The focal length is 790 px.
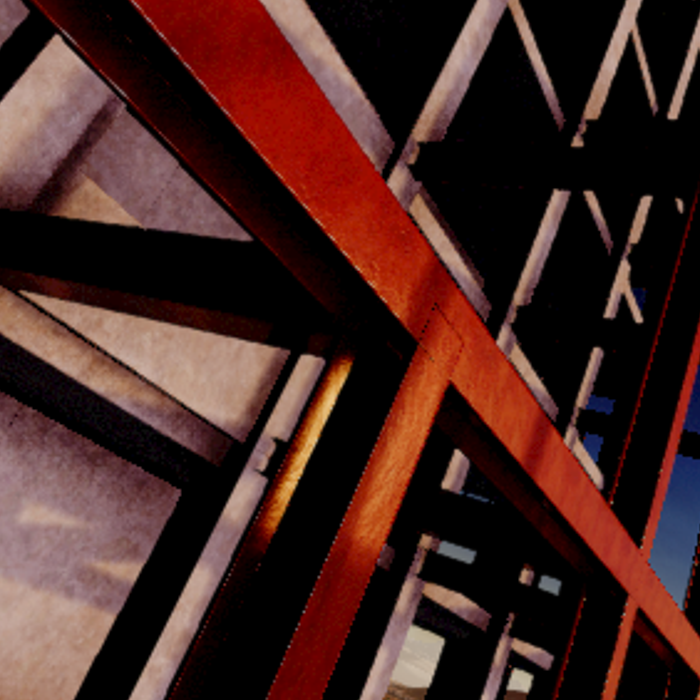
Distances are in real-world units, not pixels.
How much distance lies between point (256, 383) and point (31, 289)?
364cm

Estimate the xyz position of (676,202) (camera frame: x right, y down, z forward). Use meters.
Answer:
(8.85, -4.03, 20.43)

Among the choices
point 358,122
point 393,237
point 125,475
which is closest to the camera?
point 393,237

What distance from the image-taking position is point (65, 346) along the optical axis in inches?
266

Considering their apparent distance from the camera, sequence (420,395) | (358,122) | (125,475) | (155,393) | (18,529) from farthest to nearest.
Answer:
(125,475) > (18,529) > (358,122) > (155,393) > (420,395)

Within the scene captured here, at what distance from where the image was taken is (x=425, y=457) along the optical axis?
11997 mm

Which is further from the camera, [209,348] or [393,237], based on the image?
[209,348]

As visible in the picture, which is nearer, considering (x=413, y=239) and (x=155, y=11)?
(x=155, y=11)

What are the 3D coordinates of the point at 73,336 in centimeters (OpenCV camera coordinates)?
(-224, -16, 680)

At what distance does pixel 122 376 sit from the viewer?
7.27 m

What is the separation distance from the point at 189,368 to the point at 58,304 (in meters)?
1.53

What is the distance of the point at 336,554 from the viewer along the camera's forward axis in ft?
9.51

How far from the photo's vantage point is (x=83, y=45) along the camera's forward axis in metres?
2.15

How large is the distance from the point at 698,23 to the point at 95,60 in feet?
67.4

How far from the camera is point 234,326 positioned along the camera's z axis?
3.86 m

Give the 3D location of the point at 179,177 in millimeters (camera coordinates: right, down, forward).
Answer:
(-2551, -2676, 12154)

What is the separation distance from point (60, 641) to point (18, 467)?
278 cm

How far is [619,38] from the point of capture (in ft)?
47.7

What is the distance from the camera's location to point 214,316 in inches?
151

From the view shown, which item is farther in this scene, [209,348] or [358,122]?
[358,122]

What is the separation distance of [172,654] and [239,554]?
5.49 m

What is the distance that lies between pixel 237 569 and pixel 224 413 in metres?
5.16

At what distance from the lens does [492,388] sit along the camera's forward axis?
368cm
